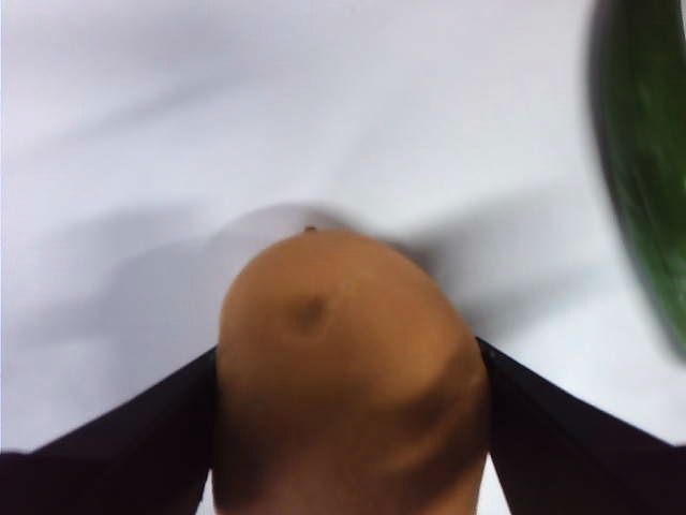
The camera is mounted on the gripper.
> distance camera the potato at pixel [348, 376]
8.9 centimetres
